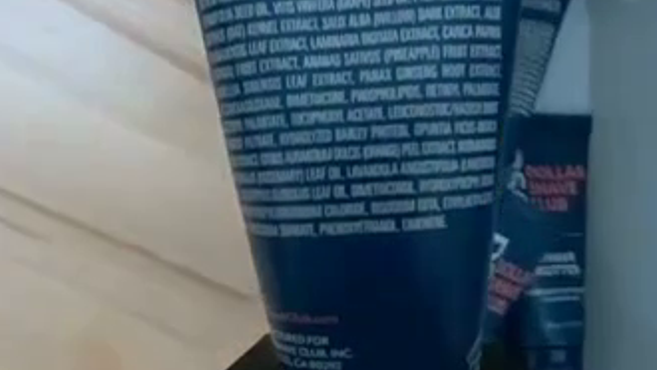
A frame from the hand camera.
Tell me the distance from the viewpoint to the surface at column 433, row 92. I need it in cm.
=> 6.8 centimeters
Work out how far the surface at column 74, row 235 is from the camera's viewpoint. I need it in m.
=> 0.213 meters
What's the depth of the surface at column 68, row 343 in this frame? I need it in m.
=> 0.213 meters
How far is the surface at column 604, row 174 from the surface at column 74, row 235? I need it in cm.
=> 18.4 centimeters
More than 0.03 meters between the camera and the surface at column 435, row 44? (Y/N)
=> Y
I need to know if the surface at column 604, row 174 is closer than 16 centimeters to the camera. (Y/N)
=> N
